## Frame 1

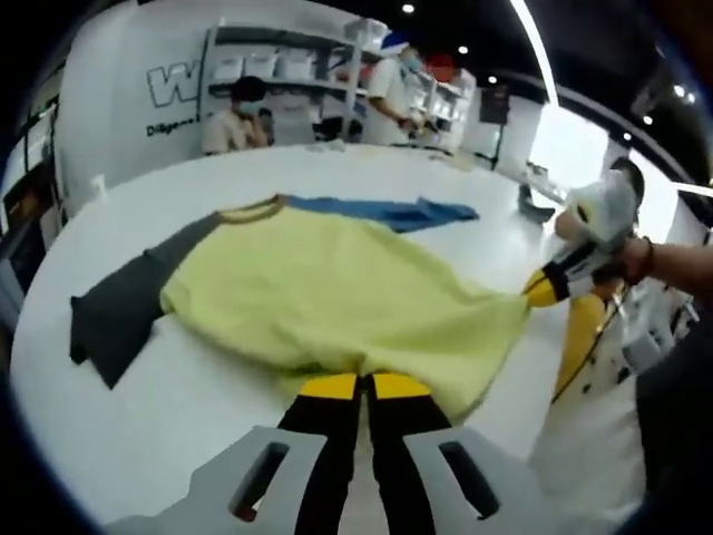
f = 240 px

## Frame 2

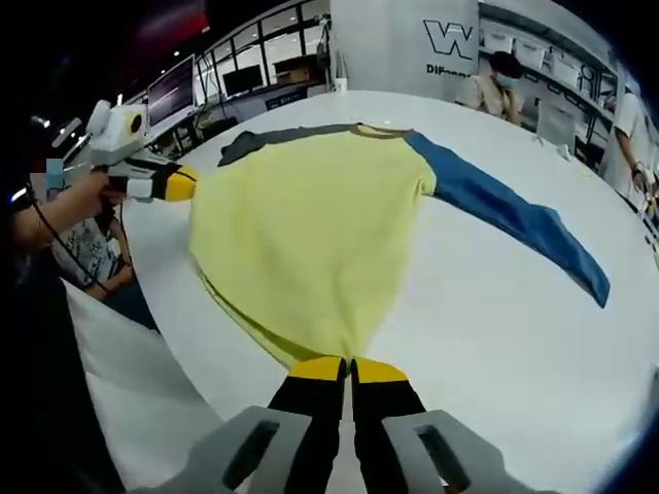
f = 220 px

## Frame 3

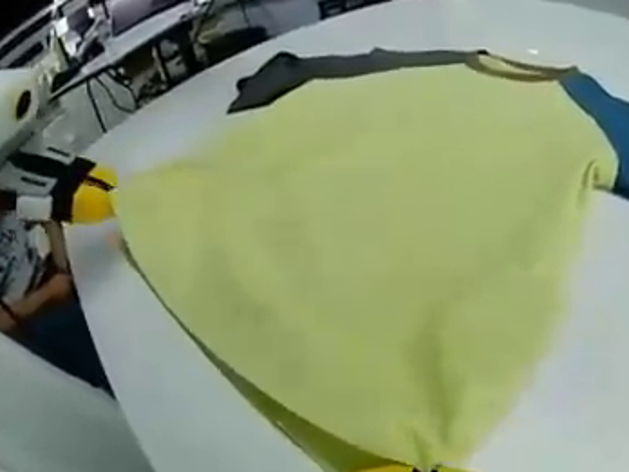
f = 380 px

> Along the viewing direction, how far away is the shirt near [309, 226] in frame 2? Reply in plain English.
8.4 inches from the camera.
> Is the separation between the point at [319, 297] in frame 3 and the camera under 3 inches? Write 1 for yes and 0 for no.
0
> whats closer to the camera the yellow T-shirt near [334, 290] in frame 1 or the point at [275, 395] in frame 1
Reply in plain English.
Closer: the point at [275, 395] in frame 1
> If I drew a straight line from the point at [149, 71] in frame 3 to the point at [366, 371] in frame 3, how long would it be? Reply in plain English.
Somewhere around 180.2 inches.
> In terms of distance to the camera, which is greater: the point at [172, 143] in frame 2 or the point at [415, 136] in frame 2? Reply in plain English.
The point at [172, 143] in frame 2, I'd say.
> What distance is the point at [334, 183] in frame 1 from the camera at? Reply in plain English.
21.5 inches, roughly.
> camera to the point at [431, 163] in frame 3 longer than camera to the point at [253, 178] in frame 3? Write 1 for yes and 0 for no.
0
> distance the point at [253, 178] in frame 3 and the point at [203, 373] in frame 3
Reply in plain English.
Straight line: 6.3 inches.
